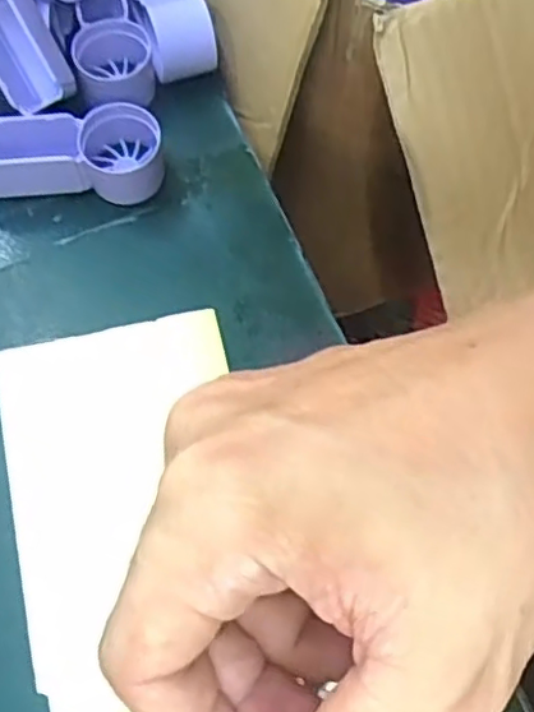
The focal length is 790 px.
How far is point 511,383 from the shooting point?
15.6 centimetres

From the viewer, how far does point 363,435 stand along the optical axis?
150mm

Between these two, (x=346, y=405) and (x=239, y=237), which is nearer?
(x=346, y=405)

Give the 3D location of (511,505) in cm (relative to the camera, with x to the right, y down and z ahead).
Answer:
(4.5, 2.8, 14.7)

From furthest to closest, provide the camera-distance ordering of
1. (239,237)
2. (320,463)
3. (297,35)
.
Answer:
(239,237) → (297,35) → (320,463)

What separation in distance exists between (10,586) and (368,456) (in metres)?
0.238

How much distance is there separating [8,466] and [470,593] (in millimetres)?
255

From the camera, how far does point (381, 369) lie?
16.5 centimetres

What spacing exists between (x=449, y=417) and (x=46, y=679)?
24.0cm

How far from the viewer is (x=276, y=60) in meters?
0.379

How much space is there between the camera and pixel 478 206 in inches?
13.82

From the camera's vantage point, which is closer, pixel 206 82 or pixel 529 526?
pixel 529 526

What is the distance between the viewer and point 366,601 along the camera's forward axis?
0.154 m

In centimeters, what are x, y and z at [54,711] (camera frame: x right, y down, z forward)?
(-8.6, 14.4, 31.4)

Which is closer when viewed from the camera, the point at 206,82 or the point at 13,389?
the point at 13,389

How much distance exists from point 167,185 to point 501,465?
30.3 centimetres

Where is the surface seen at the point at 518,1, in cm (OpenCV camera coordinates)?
(10.1, -14.2, 32.4)

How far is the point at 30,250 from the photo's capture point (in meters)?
0.395

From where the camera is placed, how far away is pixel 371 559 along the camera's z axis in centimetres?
14.8

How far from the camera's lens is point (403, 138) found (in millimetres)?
336

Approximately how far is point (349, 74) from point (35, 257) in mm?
176

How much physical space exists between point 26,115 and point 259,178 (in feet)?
0.392

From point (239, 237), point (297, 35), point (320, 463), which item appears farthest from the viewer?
point (239, 237)
